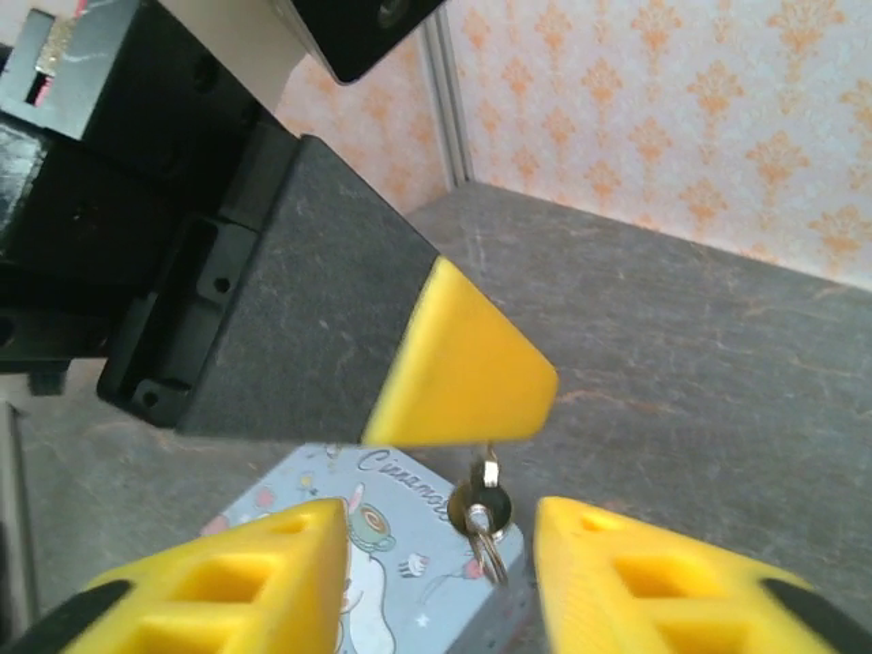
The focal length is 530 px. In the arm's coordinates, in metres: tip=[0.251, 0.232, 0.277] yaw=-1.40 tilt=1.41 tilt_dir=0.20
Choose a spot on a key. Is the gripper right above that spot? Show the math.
Key: pixel (484, 507)
Where the gripper would land: below the picture
Gap right in the picture ≈ 0.005 m
Gap up in the picture ≈ 0.013 m
Picture right, in the arm's axes = (cos(yaw), sin(yaw)) = (cos(-1.40), sin(-1.40)) = (0.170, -0.985)
Picture up, in the arm's axes = (-sin(yaw), cos(yaw)) = (0.985, 0.170)
Move = gap right * picture right + gap up * picture up = 0.005 * (0.170, -0.985) + 0.013 * (0.985, 0.170) = (0.014, -0.003) m
Target = tip + move = (0.251, 0.232) + (0.014, -0.003) = (0.265, 0.229) m
Distance to move = sqrt(0.014^2 + (-0.003)^2) = 0.014 m
Lined up (within 0.02 m)? 0.014 < 0.02, so yes
